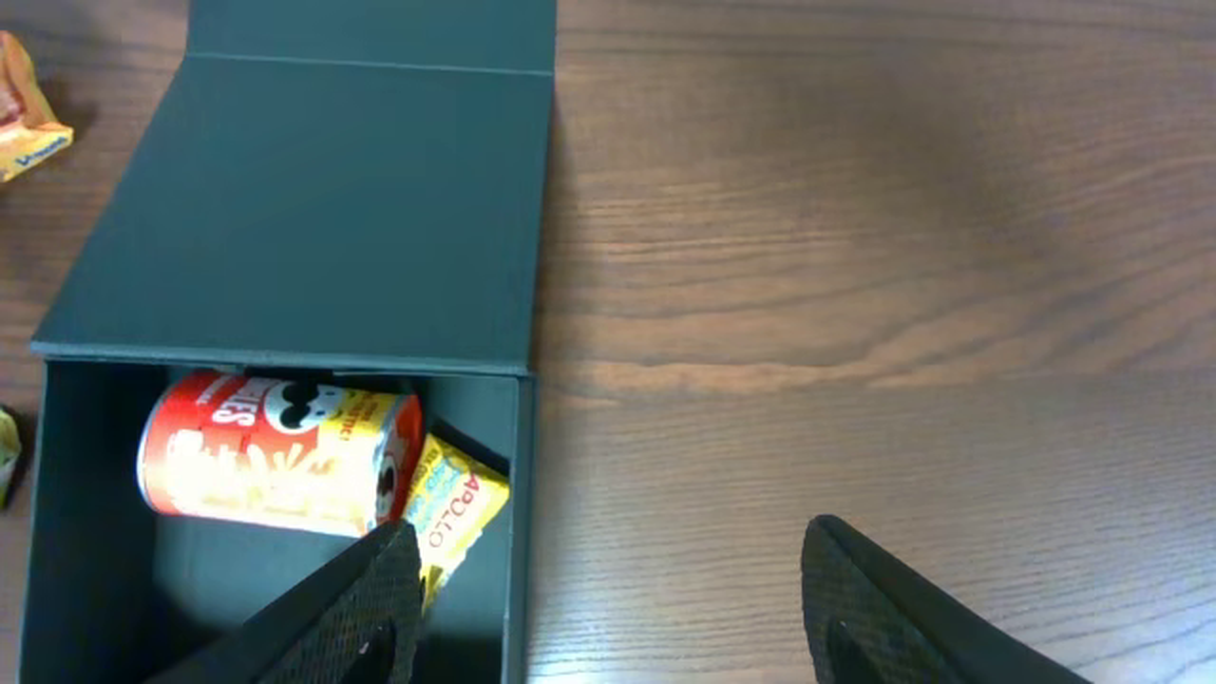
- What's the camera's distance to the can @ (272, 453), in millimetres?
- 259 mm.
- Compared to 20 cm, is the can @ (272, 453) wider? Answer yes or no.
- No.
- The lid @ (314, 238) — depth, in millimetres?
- 280 mm.
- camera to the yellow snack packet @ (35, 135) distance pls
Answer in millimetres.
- 308 mm.
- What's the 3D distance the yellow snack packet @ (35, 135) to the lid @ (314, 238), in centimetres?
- 16.7 cm.
